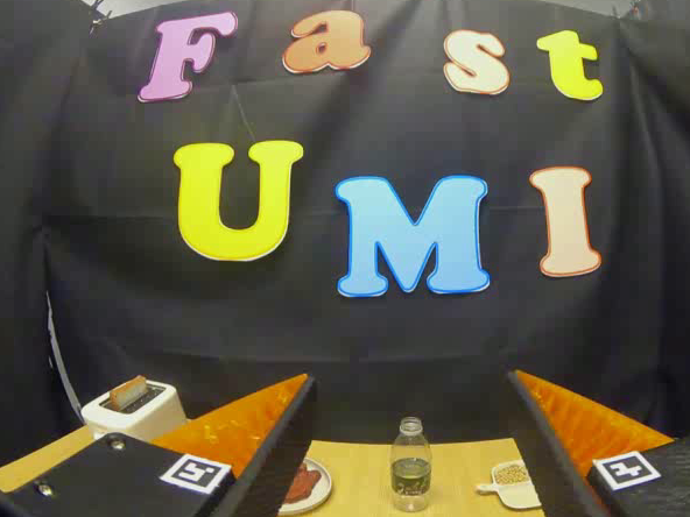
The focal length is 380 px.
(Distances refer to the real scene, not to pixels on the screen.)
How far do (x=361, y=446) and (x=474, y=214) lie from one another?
632 mm

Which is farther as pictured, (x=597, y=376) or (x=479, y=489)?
(x=597, y=376)

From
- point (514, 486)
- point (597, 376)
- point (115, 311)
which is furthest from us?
point (115, 311)

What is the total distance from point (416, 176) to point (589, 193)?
0.42m

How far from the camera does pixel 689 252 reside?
596 millimetres

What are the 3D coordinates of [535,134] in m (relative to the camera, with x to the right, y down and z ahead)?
(0.440, -0.335, 0.772)

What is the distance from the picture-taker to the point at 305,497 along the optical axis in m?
0.53

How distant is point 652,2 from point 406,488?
1.38 meters

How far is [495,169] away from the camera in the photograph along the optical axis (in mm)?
785

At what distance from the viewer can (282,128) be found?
837 mm

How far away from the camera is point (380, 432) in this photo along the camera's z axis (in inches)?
32.08

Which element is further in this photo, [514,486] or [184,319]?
[184,319]

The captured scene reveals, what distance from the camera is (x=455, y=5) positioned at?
31.24 inches

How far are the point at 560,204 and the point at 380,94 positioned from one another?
0.51m

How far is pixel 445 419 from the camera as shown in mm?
796

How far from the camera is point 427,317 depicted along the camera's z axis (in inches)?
31.51

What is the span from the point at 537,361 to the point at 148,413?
82.5 cm

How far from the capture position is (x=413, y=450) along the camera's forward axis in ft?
1.52

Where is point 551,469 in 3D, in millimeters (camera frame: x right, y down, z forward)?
(53, 71, 80)

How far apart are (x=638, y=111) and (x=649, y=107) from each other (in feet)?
0.12

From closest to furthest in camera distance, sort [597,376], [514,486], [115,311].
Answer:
[514,486]
[597,376]
[115,311]

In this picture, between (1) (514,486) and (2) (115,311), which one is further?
(2) (115,311)

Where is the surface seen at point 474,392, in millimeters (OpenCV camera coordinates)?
(281, 359, 787)
